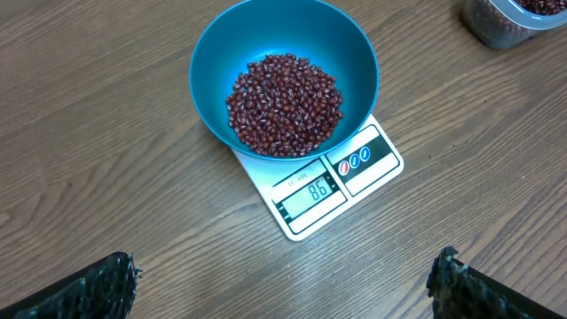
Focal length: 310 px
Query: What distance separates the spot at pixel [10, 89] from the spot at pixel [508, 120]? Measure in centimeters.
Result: Looks like 61.3cm.
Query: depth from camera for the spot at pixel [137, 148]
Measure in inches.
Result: It's roughly 14.2in from the lens.
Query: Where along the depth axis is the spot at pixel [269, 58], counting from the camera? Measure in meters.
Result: Roughly 0.345m from the viewpoint.
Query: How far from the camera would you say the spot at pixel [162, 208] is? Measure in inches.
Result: Around 13.4in.
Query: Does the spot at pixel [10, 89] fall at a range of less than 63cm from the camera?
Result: yes
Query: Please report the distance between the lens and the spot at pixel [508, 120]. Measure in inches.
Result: Estimated at 14.7in.
